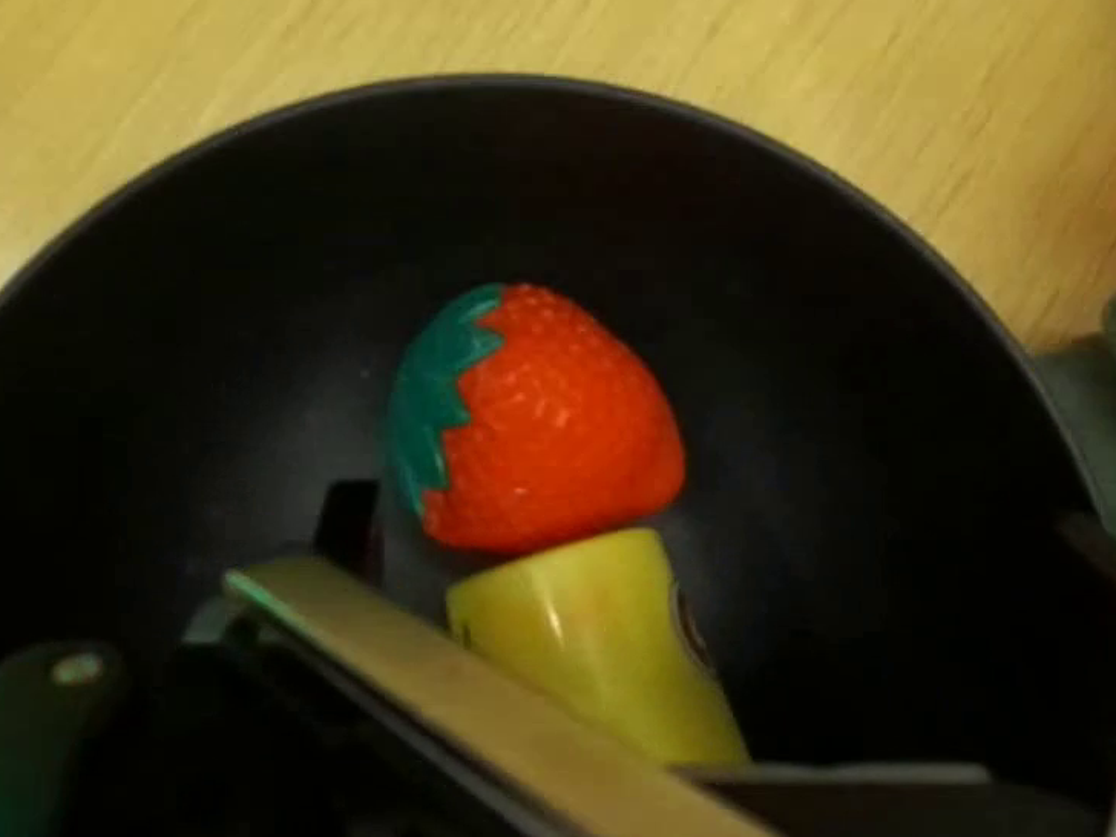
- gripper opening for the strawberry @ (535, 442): 1.8 inches
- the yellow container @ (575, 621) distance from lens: 6.7 inches
